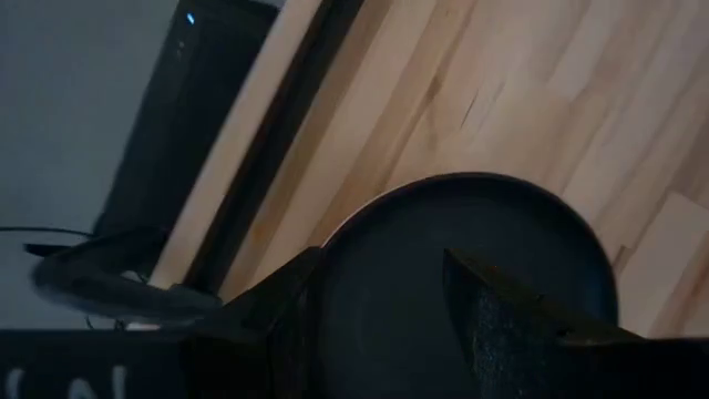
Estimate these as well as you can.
Question: Estimate the distance from the camera to the point at (465,229).
A. 0.452 m
B. 0.051 m
C. 0.106 m
D. 0.219 m
Answer: D. 0.219 m

Question: Estimate how far from the lens the point at (9,210) is.
A. 3.363 m
B. 0.960 m
C. 1.797 m
D. 0.513 m
Answer: B. 0.960 m

Question: Taking the point at (235,109) as the reference, how far behind it is the point at (44,175) in depth?
A. 0.733 m
B. 1.382 m
Answer: A. 0.733 m

Question: Could you tell me how far apart the point at (517,343) and the point at (646,310) really are?
A. 0.151 m
B. 0.082 m
C. 0.513 m
D. 0.278 m
Answer: D. 0.278 m

